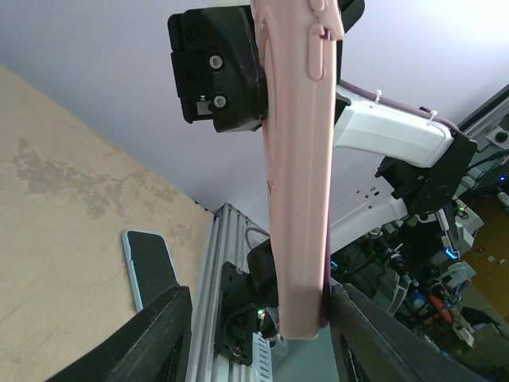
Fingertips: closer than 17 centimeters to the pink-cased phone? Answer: yes
